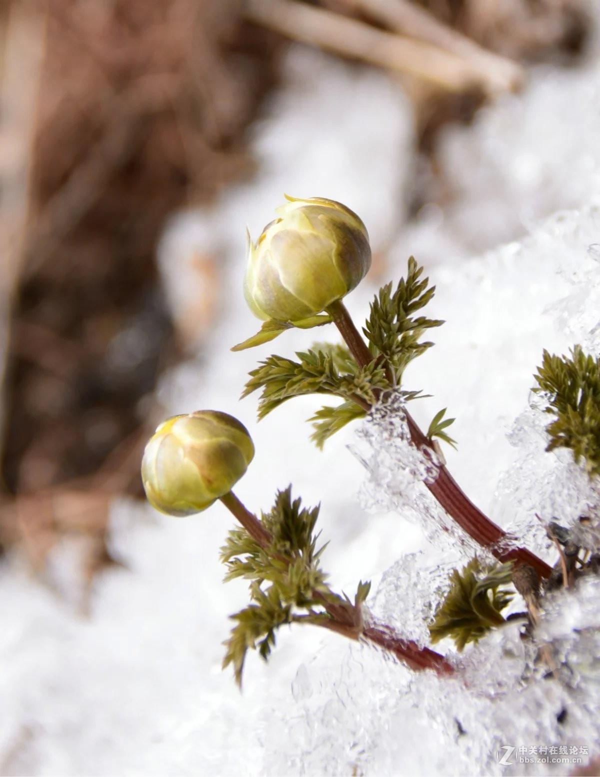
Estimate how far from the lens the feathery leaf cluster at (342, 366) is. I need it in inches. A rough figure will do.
approximately 7 inches
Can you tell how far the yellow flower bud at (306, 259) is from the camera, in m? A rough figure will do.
approximately 0.15 metres
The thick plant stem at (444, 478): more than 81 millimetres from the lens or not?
yes
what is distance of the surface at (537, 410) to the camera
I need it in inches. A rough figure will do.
approximately 6 inches
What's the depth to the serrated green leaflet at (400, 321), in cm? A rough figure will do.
approximately 16 centimetres
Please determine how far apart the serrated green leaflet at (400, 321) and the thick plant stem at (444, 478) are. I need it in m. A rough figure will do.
approximately 0.02 metres
